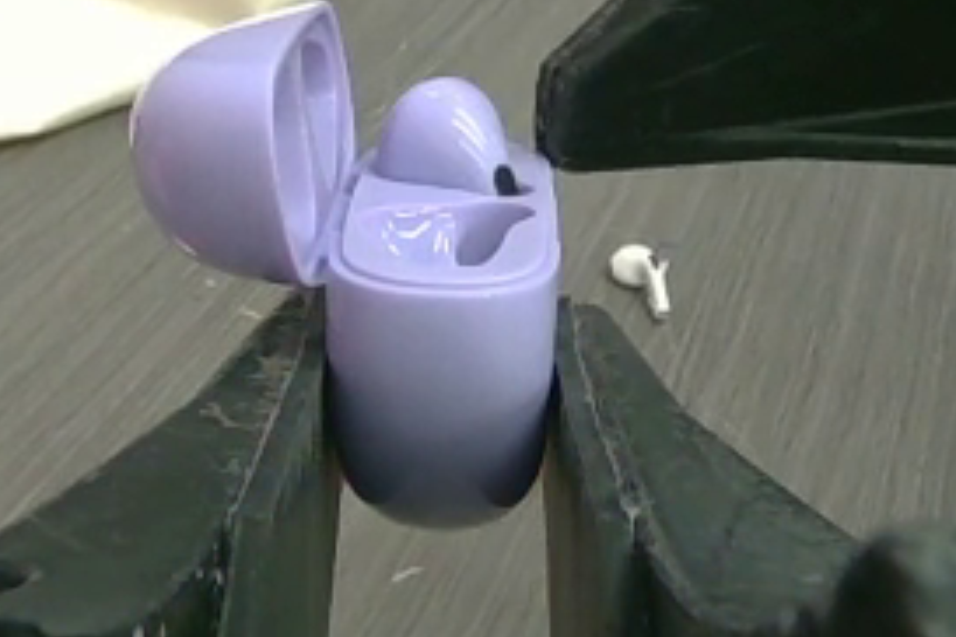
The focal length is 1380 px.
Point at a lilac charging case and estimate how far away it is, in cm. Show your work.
Location: (432, 232)
Edges: (232, 30), (540, 450)
Apparent span = sqrt((540 - 232)^2 + (450 - 30)^2) = 521 px
Physical span: about 4.5 cm
Distance from the camera = focal length * physical span / apparent span = 1380 * 4.5 / 521 = 11.9 cm
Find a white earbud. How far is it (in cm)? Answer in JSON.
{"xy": [635, 267], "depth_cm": 51.3}
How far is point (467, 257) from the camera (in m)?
0.123
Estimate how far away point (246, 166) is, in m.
0.112
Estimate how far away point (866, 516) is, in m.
0.438
